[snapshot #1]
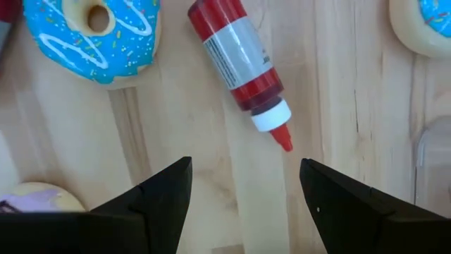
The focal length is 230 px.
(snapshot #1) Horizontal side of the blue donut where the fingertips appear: right
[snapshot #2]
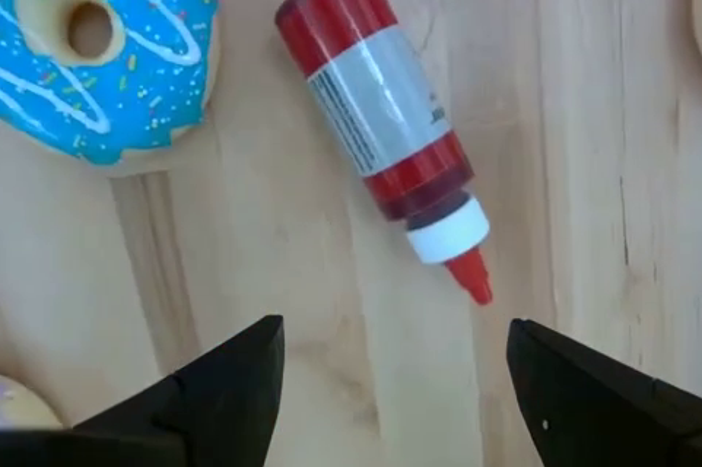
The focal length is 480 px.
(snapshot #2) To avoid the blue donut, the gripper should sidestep right.
